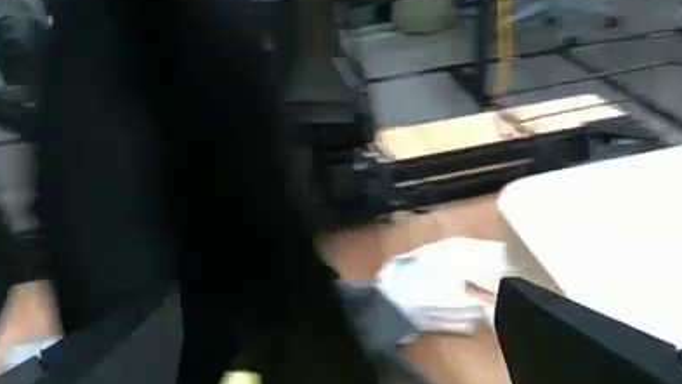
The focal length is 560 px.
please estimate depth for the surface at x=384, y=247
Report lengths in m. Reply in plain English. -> 0.576 metres.
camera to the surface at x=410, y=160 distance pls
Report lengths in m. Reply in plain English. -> That's 0.671 metres.
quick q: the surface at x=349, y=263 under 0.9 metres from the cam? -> Yes
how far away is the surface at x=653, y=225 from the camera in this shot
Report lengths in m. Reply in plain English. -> It's 0.256 metres away.
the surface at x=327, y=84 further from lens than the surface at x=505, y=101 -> No
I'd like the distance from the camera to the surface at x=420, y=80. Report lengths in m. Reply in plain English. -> That's 2.875 metres.
